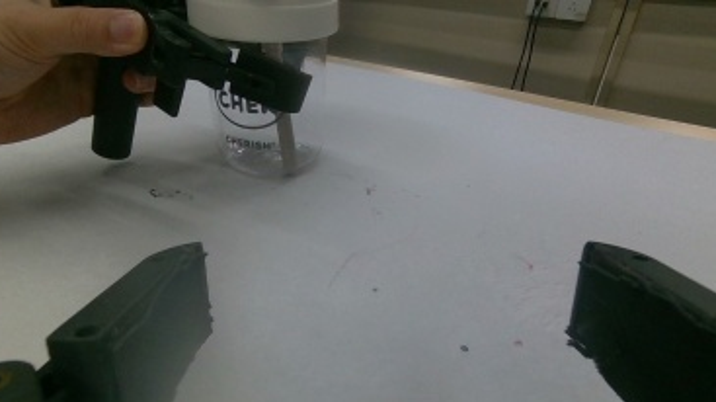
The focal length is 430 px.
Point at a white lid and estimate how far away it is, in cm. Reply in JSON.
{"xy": [237, 20], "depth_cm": 20.7}
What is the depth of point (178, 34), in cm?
20.6
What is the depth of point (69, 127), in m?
0.340
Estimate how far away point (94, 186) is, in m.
0.265
